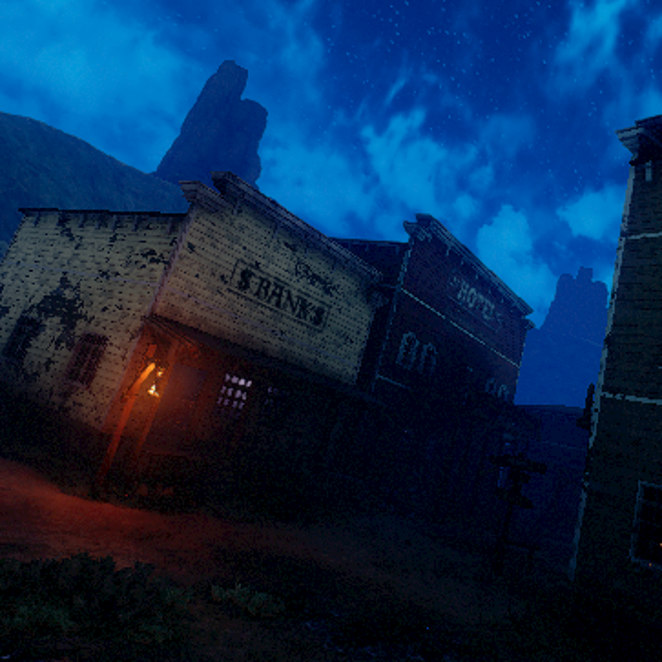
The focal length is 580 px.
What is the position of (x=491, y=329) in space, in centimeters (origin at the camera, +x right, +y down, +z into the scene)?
(968, -16, 3450)

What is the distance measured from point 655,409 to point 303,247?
12.9 metres

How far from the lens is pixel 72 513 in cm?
1245

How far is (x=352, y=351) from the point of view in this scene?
24292 mm

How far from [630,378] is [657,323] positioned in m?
1.40

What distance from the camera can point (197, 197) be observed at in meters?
17.3

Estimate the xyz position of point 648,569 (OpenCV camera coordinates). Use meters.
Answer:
(6.26, 4.62, 11.71)

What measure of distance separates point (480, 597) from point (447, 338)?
56.7 ft

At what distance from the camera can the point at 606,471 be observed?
12.9 m

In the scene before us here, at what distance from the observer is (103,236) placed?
19866 mm

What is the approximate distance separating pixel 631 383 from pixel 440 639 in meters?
6.65

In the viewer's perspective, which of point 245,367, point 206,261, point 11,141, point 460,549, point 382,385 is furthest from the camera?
point 11,141

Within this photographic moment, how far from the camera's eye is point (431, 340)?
29.2 meters

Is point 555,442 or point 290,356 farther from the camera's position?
point 555,442

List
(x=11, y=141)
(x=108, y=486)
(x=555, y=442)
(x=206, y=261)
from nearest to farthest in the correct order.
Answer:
1. (x=108, y=486)
2. (x=206, y=261)
3. (x=555, y=442)
4. (x=11, y=141)

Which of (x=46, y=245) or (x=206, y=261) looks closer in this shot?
(x=206, y=261)

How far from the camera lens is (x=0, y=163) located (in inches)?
2257

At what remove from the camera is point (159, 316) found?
17.1 m

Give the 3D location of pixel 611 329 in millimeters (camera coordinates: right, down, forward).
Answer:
(6833, -36, 13645)

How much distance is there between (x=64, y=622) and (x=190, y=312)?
11.4 m

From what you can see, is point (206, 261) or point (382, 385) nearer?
point (206, 261)

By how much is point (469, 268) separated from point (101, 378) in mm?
20295

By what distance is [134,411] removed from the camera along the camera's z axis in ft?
56.6
